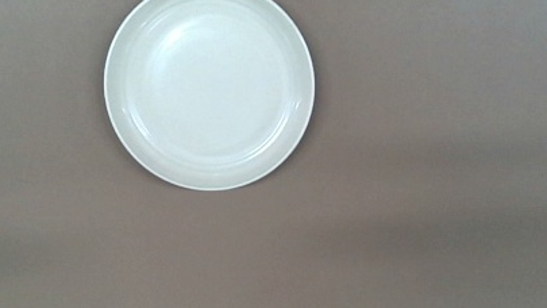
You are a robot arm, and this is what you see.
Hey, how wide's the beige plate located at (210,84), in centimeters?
roughly 19.9 cm
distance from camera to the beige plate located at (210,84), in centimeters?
roughly 51.1 cm
